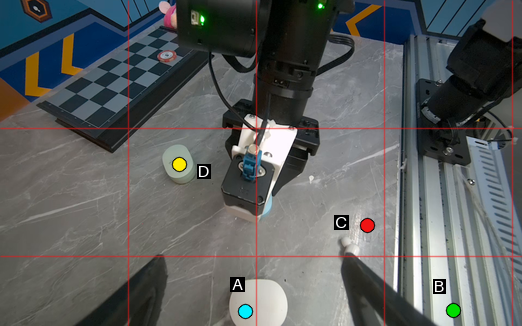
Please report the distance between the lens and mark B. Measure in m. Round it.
0.20
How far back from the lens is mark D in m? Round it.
0.27
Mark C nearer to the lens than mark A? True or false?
False.
